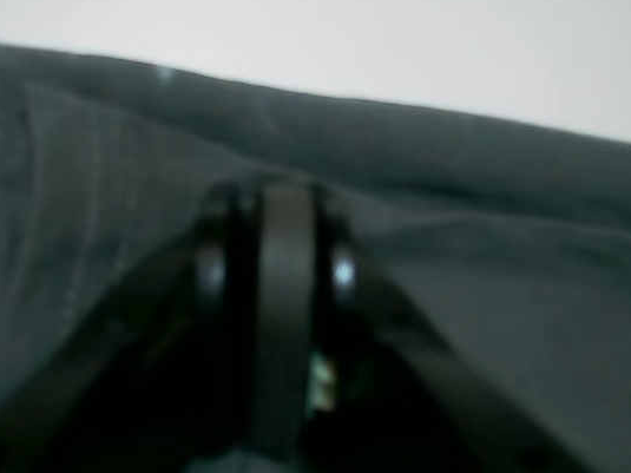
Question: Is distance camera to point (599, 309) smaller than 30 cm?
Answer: Yes.

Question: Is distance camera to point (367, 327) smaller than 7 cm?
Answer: No.

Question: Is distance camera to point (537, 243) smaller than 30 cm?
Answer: Yes.

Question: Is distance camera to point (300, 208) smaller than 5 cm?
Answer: No.

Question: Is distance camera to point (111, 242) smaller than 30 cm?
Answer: Yes.

